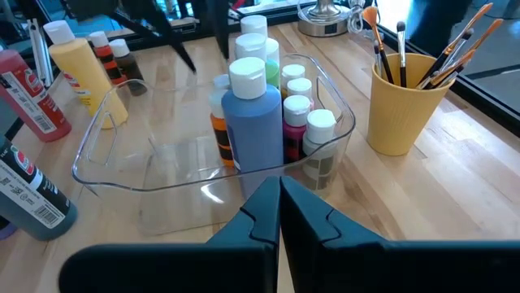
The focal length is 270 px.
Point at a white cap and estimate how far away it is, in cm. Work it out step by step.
Location: (248, 67)
Opposite edges: (246, 57), (249, 98)
Size in the image = sqrt((249 - 246)^2 + (98 - 57)^2) = 41 px
Real size ≈ 3.2 cm
Depth = focal length * real size / size in the image = 270 * 3.2 / 41 = 21.1 cm
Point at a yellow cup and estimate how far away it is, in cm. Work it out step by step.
Location: (403, 106)
Opposite edges: (372, 83), (427, 119)
Size in the image = sqrt((427 - 372)^2 + (119 - 83)^2) = 66 px
Real size ≈ 7.1 cm
Depth = focal length * real size / size in the image = 270 * 7.1 / 66 = 29.0 cm
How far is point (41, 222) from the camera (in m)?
0.280
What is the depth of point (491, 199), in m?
0.281
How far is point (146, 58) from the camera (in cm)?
62.8
